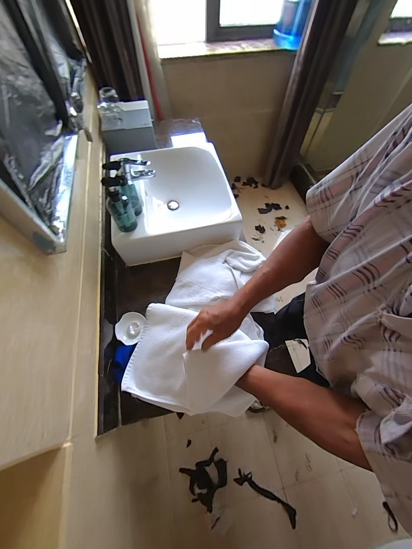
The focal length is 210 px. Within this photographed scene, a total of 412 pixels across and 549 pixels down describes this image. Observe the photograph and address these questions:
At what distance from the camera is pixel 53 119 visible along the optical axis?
510mm

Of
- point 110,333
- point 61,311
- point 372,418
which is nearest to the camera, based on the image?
point 372,418

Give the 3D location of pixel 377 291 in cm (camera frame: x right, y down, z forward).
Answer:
(20.0, 2.0, 24.2)

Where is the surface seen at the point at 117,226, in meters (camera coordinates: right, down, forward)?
(-0.286, -0.156, 0.668)

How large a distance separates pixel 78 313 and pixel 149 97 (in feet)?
4.928

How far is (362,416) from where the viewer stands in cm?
30.8

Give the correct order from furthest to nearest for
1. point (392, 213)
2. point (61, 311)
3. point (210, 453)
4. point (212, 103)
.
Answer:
point (212, 103) > point (210, 453) > point (61, 311) > point (392, 213)

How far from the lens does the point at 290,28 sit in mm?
1235

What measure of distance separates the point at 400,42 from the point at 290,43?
815mm

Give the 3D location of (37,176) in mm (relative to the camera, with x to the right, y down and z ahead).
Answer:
(-316, -184, 387)

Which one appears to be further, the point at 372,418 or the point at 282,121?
the point at 282,121

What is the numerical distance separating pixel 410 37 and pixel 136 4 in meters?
1.717

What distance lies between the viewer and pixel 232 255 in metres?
0.723

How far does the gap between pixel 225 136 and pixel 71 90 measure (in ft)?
4.234

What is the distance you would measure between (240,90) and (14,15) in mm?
1351

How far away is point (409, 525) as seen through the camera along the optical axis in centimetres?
23.7

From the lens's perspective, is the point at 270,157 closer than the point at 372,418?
No

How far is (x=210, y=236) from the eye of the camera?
74.1 centimetres

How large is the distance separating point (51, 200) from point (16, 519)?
56.7cm

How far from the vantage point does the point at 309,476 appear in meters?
1.103

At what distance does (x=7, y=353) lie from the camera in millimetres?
300

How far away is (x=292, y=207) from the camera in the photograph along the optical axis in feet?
6.133

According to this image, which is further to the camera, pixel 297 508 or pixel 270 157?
pixel 270 157
